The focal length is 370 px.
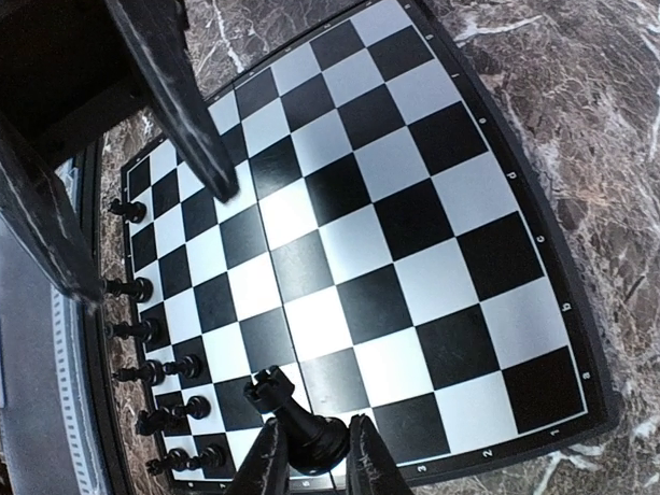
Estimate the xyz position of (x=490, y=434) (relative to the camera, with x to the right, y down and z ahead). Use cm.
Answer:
(7.2, 8.3, 13.9)

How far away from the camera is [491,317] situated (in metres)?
0.149

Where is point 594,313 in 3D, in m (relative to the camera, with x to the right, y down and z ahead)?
(0.125, 0.031, 0.141)

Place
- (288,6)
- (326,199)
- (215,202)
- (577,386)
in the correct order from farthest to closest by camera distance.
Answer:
(288,6), (215,202), (326,199), (577,386)

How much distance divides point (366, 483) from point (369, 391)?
0.106m

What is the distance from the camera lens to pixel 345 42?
0.208 metres

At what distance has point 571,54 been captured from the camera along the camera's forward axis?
16.0 centimetres

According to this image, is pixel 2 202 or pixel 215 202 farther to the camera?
pixel 215 202

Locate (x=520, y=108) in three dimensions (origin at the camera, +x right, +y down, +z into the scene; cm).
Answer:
(10.3, -7.4, 17.1)

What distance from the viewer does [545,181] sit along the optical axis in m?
0.161

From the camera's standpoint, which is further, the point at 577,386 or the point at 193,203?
the point at 193,203

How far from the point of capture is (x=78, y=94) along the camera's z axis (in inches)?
4.01

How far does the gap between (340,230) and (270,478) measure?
13.5 cm

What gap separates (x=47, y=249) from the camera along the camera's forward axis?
0.062 metres

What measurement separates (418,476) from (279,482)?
4.44 inches

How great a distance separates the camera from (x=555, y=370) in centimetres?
13.2

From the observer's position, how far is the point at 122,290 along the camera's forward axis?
22.9cm

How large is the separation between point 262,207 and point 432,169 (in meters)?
0.099

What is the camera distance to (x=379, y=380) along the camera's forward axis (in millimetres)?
166

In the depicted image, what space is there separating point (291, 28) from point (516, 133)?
0.188 m

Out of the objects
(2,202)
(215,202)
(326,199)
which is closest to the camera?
(2,202)
